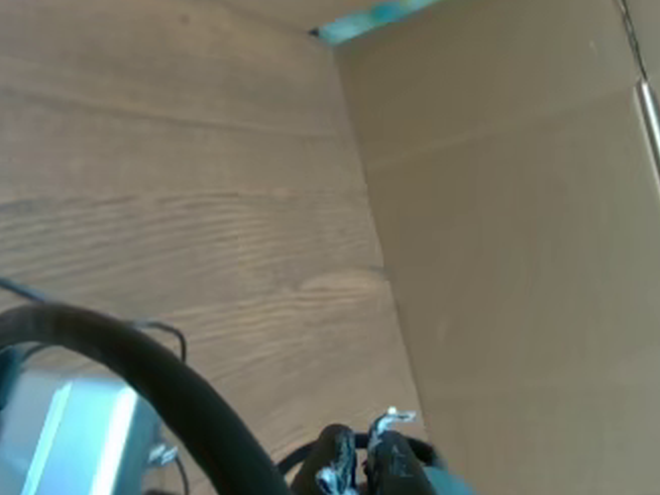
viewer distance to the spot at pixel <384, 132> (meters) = 1.046
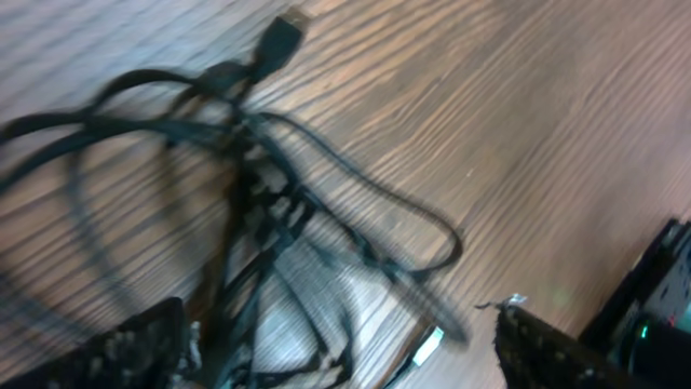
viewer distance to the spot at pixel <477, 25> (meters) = 0.231
